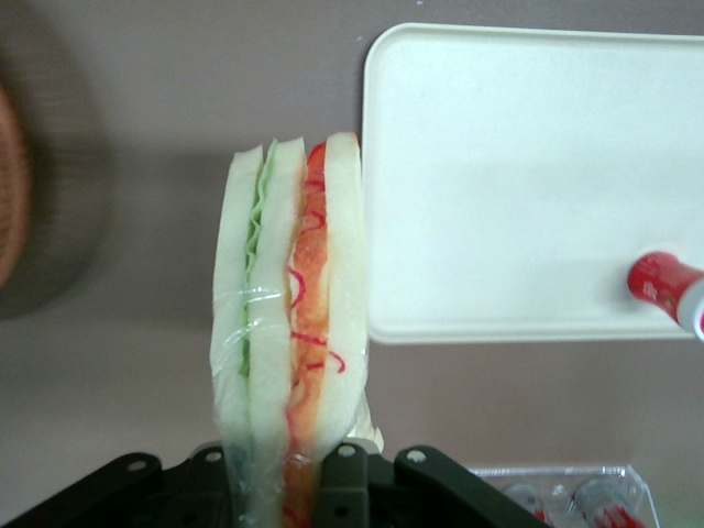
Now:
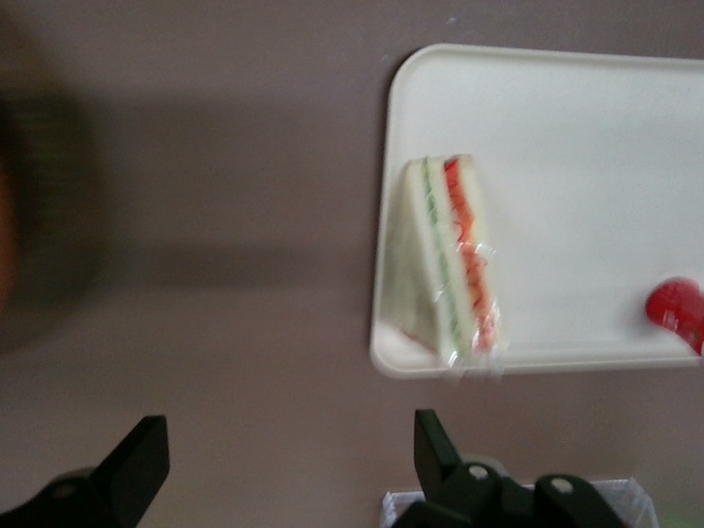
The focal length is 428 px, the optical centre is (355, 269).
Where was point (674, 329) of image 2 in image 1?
[653, 299]
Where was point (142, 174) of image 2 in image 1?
[142, 147]
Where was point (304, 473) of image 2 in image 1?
hidden
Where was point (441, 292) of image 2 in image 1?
moved
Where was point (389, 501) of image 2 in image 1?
hidden
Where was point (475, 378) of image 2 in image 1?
[460, 353]
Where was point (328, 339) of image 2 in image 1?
hidden
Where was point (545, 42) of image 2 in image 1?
[507, 21]
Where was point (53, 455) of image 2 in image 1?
[60, 420]
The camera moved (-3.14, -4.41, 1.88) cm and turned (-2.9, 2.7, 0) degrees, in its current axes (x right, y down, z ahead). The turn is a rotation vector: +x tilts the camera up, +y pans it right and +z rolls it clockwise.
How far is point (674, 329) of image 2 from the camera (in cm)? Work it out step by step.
In image 1: (653, 299)
Lens distortion: small
Corrected for the turn = (653, 299) rotated by (2.9, -2.7, 0) degrees = (623, 277)
Parallax in y = 277 − 329 = -52 px
Pixels from centre = 277 − 269 = 8 px
Depth = (focal length × move down − pixels from centre × move ahead) / parallax = (428 × (-4.41) − 8 × 1.88) / (-52) = (-1887.48 − 15.04) / (-52) = -1902.52 / (-52) = 36.6 cm
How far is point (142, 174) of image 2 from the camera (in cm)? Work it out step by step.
In image 1: (142, 147)
Lens distortion: small
Corrected for the turn = (142, 147) rotated by (2.9, -2.7, 0) degrees = (112, 120)
Parallax in y = 120 − 174 = -54 px
Pixels from centre = 120 − 269 = -149 px
Depth = (focal length × move down − pixels from centre × move ahead) / parallax = (428 × (-4.41) − (-149) × 1.88) / (-54) = (-1887.48 − (-280.12)) / (-54) = -1607.36 / (-54) = 29.8 cm
